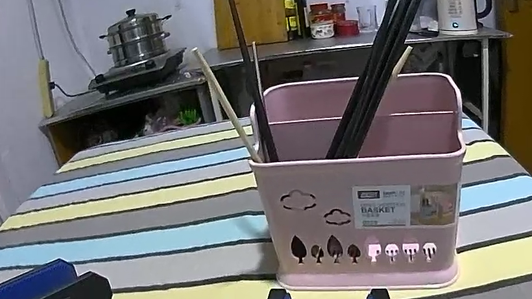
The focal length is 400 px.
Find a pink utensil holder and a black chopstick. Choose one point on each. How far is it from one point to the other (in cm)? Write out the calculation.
Pink utensil holder: pixel (372, 219), depth ≈ 27.5 cm
Black chopstick: pixel (268, 149), depth ≈ 29.6 cm
Gap across the image ≈ 9.1 cm
Depth gap = 29.6 - 27.5 = 2.1 cm
Distance = sqrt(gap across the image^2 + depth gap^2) = sqrt(9.1^2 + 2.1^2) = 9.3 cm
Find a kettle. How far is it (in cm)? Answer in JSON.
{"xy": [459, 14], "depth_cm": 123.9}
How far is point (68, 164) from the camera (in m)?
0.68
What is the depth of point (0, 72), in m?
1.05
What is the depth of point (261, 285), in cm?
32.4
